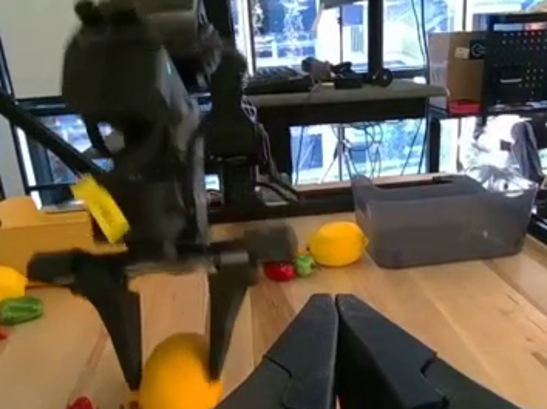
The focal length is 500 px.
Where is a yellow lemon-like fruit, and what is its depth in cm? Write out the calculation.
Position in the image: (180, 392)
Edge pixels: (142, 376), (207, 376)
Size in the image = 207 - 142 = 65 px
Real size ≈ 4.2 cm
Distance from the camera = focal length × real size / size in the image = 500 × 4.2 / 65 = 32.3 cm
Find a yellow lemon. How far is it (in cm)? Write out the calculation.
Position in the image: (337, 244)
Edge pixels: (309, 244), (365, 244)
Size in the image = 365 - 309 = 56 px
Real size ≈ 6.5 cm
Distance from the camera = focal length × real size / size in the image = 500 × 6.5 / 56 = 58.0 cm
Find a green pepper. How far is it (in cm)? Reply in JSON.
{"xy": [22, 310], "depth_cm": 49.1}
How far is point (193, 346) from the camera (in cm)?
33.9
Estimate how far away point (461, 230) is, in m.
0.561
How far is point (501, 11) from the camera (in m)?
2.178
